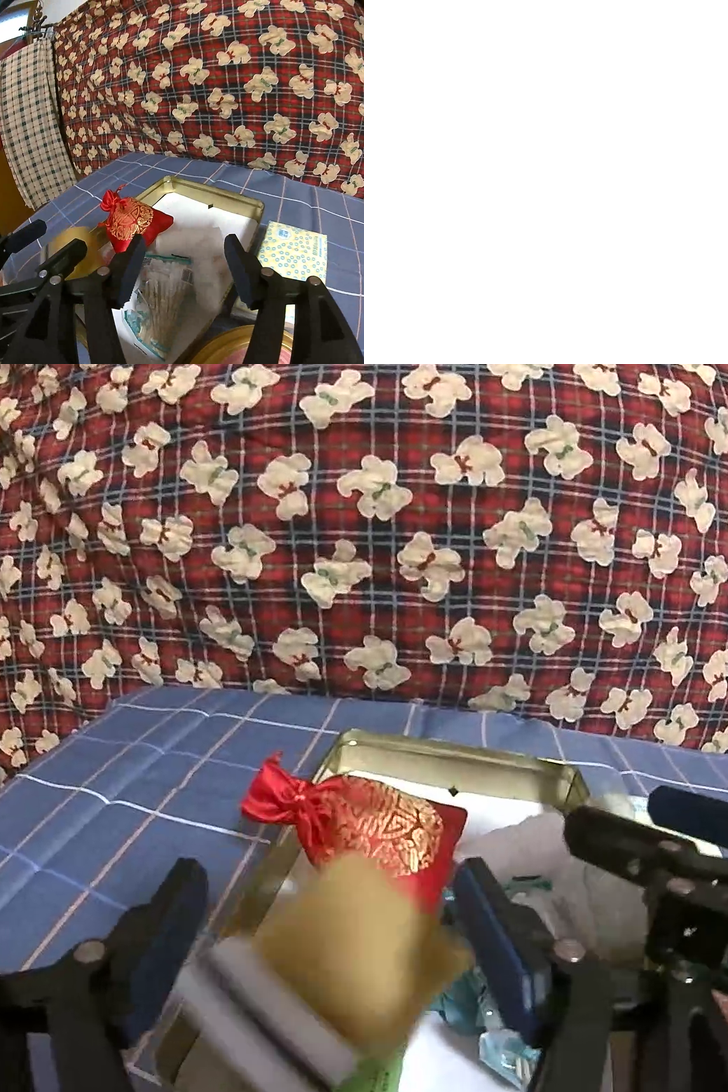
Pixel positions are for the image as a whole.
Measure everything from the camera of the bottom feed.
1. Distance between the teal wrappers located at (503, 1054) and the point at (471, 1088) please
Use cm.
2.5 centimetres
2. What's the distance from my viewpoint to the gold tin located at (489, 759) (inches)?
13.1 inches
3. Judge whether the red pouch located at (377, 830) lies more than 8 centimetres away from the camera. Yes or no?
yes
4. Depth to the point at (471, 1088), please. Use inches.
5.3 inches
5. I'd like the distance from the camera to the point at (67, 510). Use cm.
43.6 centimetres
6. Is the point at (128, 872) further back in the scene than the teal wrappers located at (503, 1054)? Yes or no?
yes
